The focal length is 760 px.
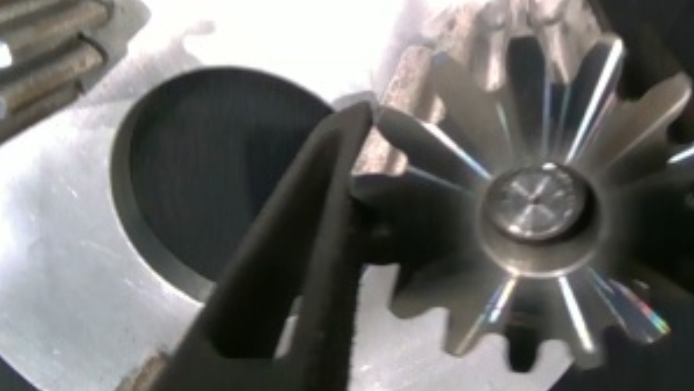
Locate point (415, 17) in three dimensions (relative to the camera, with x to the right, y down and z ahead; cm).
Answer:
(1.1, -2.8, 11.6)

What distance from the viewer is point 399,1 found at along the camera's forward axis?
116 mm

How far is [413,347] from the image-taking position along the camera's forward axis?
148 mm

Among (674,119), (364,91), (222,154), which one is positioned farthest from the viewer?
(222,154)

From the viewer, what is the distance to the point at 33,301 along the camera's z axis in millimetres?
158

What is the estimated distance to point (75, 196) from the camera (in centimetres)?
14.7

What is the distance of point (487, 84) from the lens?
9.2 cm

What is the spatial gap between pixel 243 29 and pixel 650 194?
70 mm

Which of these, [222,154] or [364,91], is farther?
[222,154]

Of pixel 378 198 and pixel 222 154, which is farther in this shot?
pixel 222 154

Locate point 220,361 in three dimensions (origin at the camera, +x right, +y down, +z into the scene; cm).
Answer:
(-1.2, 1.7, 8.0)

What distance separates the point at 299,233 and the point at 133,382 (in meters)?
0.070

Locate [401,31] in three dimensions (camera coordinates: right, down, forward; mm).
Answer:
(9, -26, 118)

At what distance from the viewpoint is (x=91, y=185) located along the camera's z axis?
0.146 metres

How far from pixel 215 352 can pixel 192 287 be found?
0.074 metres

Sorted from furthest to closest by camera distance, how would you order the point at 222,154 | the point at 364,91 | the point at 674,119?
the point at 222,154 → the point at 364,91 → the point at 674,119

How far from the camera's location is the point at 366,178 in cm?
9.8

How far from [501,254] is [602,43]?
30mm

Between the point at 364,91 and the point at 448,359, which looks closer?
the point at 364,91

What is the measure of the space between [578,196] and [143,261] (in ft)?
0.295

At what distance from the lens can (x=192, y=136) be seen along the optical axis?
0.145 meters

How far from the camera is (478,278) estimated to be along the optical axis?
98 millimetres

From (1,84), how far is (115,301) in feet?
0.190
